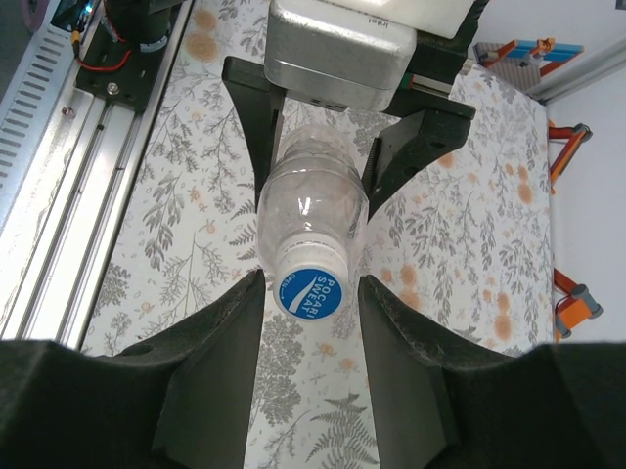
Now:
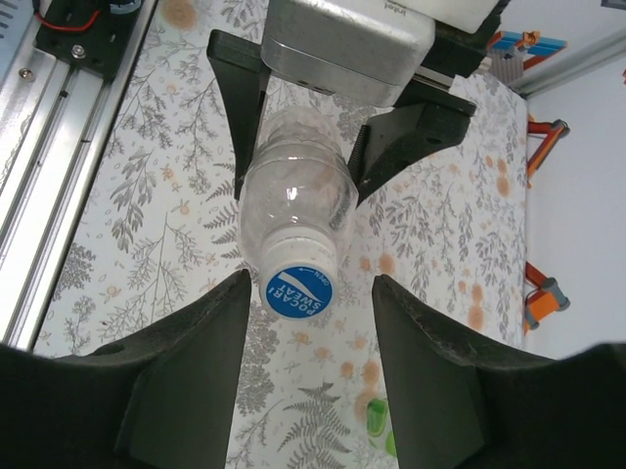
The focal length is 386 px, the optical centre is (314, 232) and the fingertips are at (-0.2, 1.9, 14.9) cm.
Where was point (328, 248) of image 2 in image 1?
[338, 253]
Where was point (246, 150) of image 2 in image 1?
[264, 167]
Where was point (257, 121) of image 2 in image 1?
[272, 139]
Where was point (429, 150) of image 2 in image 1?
[436, 155]
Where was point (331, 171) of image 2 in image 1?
[343, 182]
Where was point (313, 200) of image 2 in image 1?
[325, 208]
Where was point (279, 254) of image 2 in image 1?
[291, 258]
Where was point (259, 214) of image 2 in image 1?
[275, 223]
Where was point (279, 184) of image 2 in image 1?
[292, 194]
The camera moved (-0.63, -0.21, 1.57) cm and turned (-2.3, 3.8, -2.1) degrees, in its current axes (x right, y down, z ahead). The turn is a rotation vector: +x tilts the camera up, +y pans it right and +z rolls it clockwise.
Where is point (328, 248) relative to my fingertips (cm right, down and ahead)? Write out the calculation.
Match in image 1: (338, 253)
Lens distortion: small
With the camera's turn undone = (338, 253) rotated by (2.3, -3.8, 2.1) degrees = (312, 238)
Shift in x = 312 - 328 = -16 px
Pixels from centre = 312 - 314 = -2 px
Depth = (focal length · move right - pixels from centre · move ahead) / shift = (386 · (-0.63) - (-2) · 1.57) / (-16) = (-243.18 - (-3.14)) / (-16) = -240.04 / (-16) = 15.0 cm
Right of the camera = (x - centre x) · depth / focal length = (328 - 314) · 15.0 / 386 = 0.5 cm
Down from the camera = (y - centre y) · depth / focal length = (248 - 232) · 15.0 / 386 = 0.6 cm
Offset = (right, down, depth) - fingertips = (0.5, 0.6, 15.0) - (-0.2, 1.9, 14.9) = (0.7, -1.3, 0.1) cm
If I closed now, would that point be between the fingertips? maybe
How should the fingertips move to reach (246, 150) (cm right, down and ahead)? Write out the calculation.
Match in image 1: (264, 167)
Lens distortion: small
With the camera's turn undone = (264, 167) rotated by (2.3, -3.8, 2.1) degrees = (240, 148)
Shift in x = 240 - 246 = -6 px, too small to triangulate
Depth ≈ 20.8 cm
Right of the camera = (x - centre x) · depth / focal length = (246 - 314) · 20.8 / 386 = -3.7 cm
Down from the camera = (y - centre y) · depth / focal length = (150 - 232) · 20.8 / 386 = -4.4 cm
Offset = (right, down, depth) - fingertips = (-3.7, -4.4, 20.8) - (-0.2, 1.9, 14.9) = (-3.5, -6.3, 5.9) cm
If I closed now, would that point be between the fingertips? no
